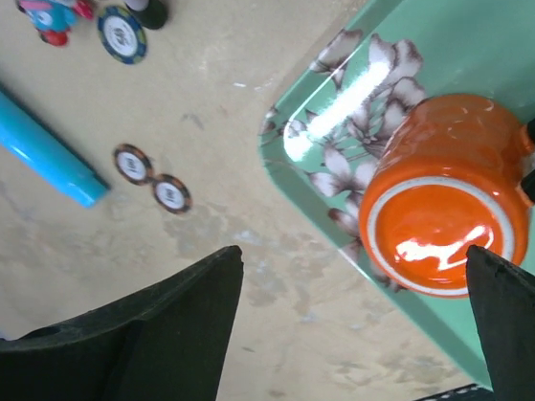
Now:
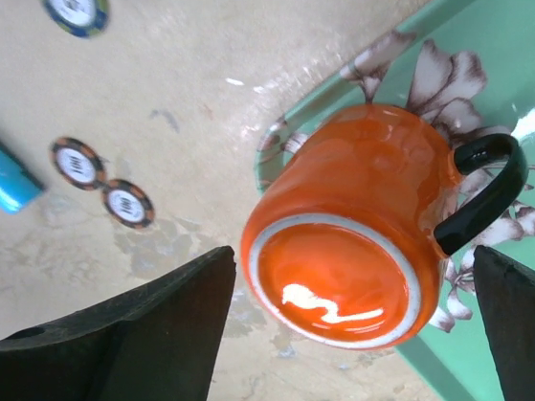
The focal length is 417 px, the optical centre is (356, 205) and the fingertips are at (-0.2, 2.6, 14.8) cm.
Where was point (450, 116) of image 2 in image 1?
[401, 92]
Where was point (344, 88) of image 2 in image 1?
[316, 79]
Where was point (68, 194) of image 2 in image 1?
[127, 191]
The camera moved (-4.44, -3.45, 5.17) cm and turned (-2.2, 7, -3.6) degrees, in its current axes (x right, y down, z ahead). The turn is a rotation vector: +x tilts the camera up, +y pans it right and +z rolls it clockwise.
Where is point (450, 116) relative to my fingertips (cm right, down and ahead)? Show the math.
In image 1: (401, 92)
Lens distortion: small
With the camera's turn undone = (401, 92) rotated by (2.2, -7, 3.6) degrees = (358, 77)
Shift in x = 358 - 450 = -92 px
Pixels from centre = 358 - 356 = 2 px
Depth = (focal length * move right - pixels from centre * move ahead) / shift = (417 * (-4.44) - 2 * 5.17) / (-92) = (-1851.48 - 10.34) / (-92) = -1861.82 / (-92) = 20.2 cm
Right of the camera = (x - centre x) * depth / focal length = (450 - 356) * 20.2 / 417 = 4.6 cm
Down from the camera = (y - centre y) * depth / focal length = (116 - 205) * 20.2 / 417 = -4.3 cm
Offset = (right, down, depth) - fingertips = (4.6, -4.3, 20.2) - (-0.2, 2.6, 14.8) = (4.8, -6.9, 5.4) cm
Would closing now pinch that exact spot? no
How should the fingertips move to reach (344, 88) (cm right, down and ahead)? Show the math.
In image 1: (316, 79)
Lens distortion: small
With the camera's turn undone = (316, 79) rotated by (2.2, -7, 3.6) degrees = (272, 55)
Shift in x = 272 - 344 = -72 px
Pixels from centre = 272 - 356 = -84 px
Depth = (focal length * move right - pixels from centre * move ahead) / shift = (417 * (-4.44) - (-84) * 5.17) / (-72) = (-1851.48 - (-434.28)) / (-72) = -1417.2 / (-72) = 19.7 cm
Right of the camera = (x - centre x) * depth / focal length = (344 - 356) * 19.7 / 417 = -0.6 cm
Down from the camera = (y - centre y) * depth / focal length = (88 - 205) * 19.7 / 417 = -5.5 cm
Offset = (right, down, depth) - fingertips = (-0.6, -5.5, 19.7) - (-0.2, 2.6, 14.8) = (-0.4, -8.1, 4.9) cm
Would closing now pinch that exact spot? no
